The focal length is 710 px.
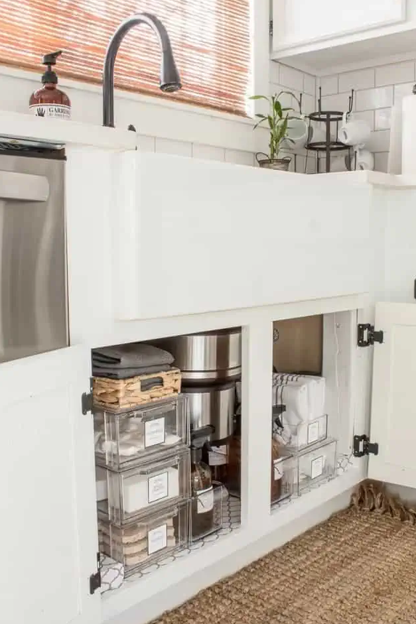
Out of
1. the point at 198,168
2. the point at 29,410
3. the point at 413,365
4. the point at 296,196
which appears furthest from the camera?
the point at 413,365

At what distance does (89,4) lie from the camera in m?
2.15

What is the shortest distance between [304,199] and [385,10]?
35.5 inches

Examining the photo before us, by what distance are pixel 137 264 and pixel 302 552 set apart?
3.64 feet

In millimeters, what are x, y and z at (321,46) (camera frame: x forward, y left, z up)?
(2643, -418, 977)

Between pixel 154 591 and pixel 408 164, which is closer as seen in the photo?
pixel 154 591

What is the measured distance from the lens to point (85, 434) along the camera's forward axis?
1426mm

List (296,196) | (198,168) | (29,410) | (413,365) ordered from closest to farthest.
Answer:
(29,410) → (198,168) → (296,196) → (413,365)

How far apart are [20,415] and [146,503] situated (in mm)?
527

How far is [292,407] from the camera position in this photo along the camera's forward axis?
217 cm

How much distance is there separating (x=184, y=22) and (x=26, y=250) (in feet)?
4.82

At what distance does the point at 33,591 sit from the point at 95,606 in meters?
0.24

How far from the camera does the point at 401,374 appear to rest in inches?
91.9

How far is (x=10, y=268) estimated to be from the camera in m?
1.29

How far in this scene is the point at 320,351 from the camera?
2.48 meters

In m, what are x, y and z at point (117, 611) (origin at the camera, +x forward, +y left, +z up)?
(1.55, 0.20, -0.66)

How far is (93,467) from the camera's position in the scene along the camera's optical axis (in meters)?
1.45

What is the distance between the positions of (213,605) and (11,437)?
34.4 inches

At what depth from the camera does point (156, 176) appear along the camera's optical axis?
1.52 meters

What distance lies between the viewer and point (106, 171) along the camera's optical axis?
1.46 m

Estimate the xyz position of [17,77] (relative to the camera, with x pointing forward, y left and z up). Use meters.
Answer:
(1.93, 0.51, 0.63)

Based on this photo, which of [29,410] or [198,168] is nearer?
[29,410]

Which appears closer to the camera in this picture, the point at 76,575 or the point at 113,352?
the point at 76,575
